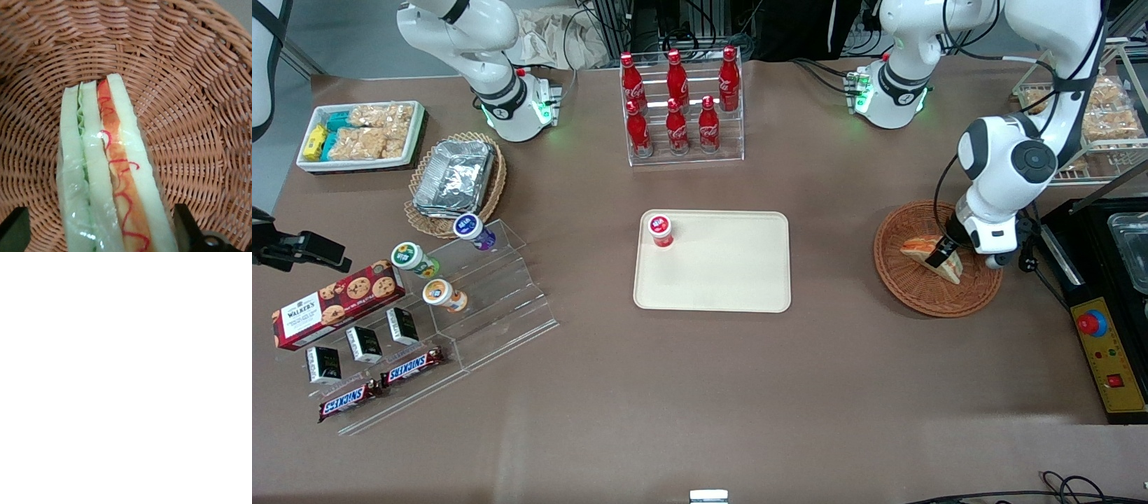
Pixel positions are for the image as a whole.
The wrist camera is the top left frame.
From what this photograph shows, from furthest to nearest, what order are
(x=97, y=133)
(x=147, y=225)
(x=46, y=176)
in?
(x=46, y=176), (x=97, y=133), (x=147, y=225)

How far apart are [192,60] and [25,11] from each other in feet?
0.417

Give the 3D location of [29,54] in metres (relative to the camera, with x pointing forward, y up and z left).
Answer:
(0.209, 0.058, 0.078)

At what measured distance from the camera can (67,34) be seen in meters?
0.202

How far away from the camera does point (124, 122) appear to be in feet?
0.543

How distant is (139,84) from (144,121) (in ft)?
0.103

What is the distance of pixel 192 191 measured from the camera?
22.5 cm

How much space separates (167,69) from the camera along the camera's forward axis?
21.2 cm

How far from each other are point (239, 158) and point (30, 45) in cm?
19.3

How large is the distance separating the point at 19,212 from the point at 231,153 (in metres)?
0.168

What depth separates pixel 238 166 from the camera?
214 millimetres

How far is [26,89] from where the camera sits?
215mm

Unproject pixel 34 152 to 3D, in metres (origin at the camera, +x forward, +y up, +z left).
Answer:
(0.217, -0.022, 0.077)

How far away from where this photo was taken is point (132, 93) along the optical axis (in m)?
0.215

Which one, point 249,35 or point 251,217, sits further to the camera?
point 251,217

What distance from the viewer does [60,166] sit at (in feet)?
0.492

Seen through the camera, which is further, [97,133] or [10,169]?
[10,169]
